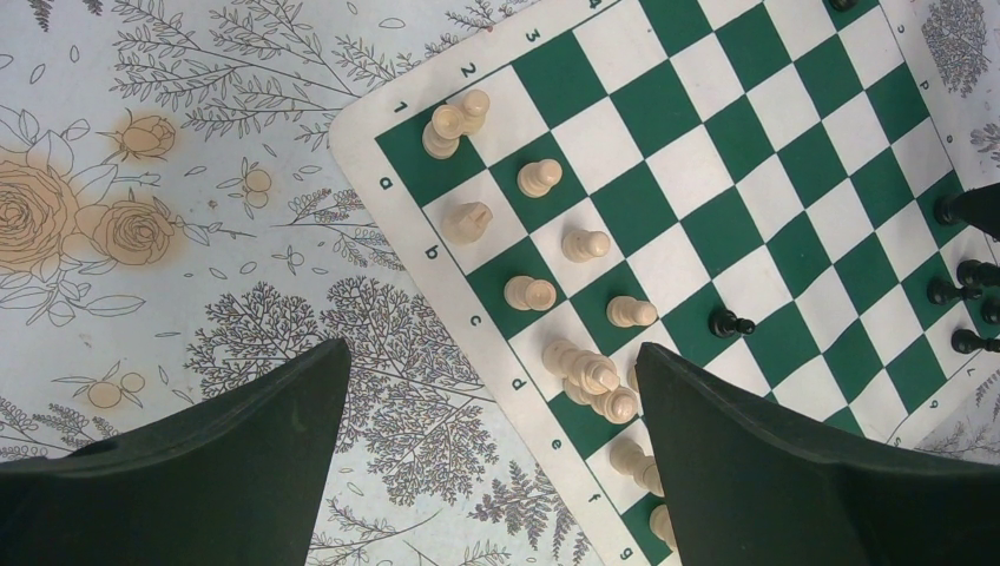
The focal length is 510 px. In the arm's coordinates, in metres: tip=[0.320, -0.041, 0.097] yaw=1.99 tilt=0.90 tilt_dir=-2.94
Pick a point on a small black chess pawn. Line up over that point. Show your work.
Small black chess pawn: pixel (967, 342)
Where the gripper would land: (447, 329)
Offset right in the image ≈ 0.325 m
Offset up in the image ≈ -0.015 m
Image right, in the arm's axes = (cos(yaw), sin(yaw)) = (cos(1.99), sin(1.99)) = (-0.407, 0.913)
Image up, in the arm's axes = (-sin(yaw), cos(yaw)) = (-0.913, -0.407)
Move = offset right * image right + offset up * image up = 0.325 * (-0.407, 0.913) + (-0.015) * (-0.913, -0.407) = (-0.119, 0.303) m
Target = tip + move = (0.320, -0.041) + (-0.119, 0.303) = (0.201, 0.262) m
Distance to move = sqrt((-0.119)^2 + 0.303^2) = 0.326 m
Lined up already (within 0.02 m)? 0.326 >= 0.02, so no
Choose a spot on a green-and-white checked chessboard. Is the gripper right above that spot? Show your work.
Green-and-white checked chessboard: pixel (727, 117)
Where the gripper would land: (447, 329)
Offset right in the image ≈ 0.150 m
Offset up in the image ≈ 0.111 m
Image right, in the arm's axes = (cos(yaw), sin(yaw)) = (cos(1.99), sin(1.99)) = (-0.407, 0.913)
Image up, in the arm's axes = (-sin(yaw), cos(yaw)) = (-0.913, -0.407)
Move = offset right * image right + offset up * image up = 0.150 * (-0.407, 0.913) + 0.111 * (-0.913, -0.407) = (-0.162, 0.092) m
Target = tip + move = (0.320, -0.041) + (-0.162, 0.092) = (0.158, 0.051) m
Distance to move = sqrt((-0.162)^2 + 0.092^2) = 0.186 m
Lined up (within 0.02 m)? 0.186 >= 0.02, so no
